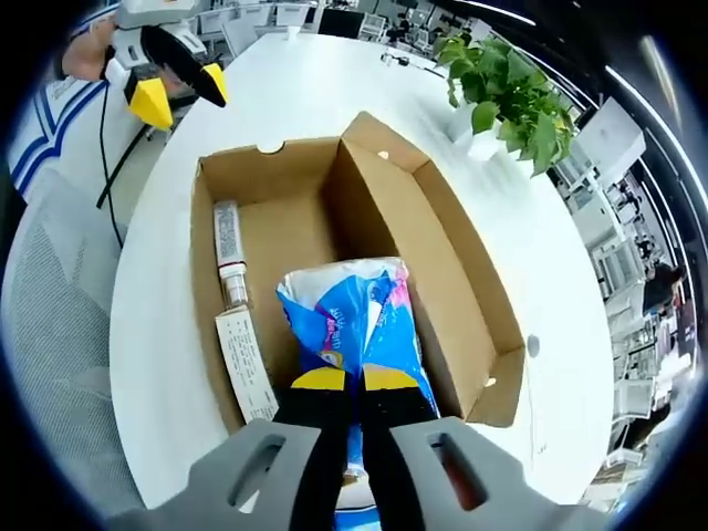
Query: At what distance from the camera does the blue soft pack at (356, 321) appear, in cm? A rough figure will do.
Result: 11 cm
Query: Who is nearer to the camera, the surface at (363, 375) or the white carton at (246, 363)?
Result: the surface at (363, 375)
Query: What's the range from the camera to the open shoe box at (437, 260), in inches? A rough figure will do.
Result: 9 in
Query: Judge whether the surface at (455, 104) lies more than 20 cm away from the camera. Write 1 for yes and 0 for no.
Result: 1
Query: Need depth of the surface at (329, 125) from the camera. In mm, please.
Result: 375 mm
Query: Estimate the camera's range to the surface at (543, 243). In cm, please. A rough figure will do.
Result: 41 cm
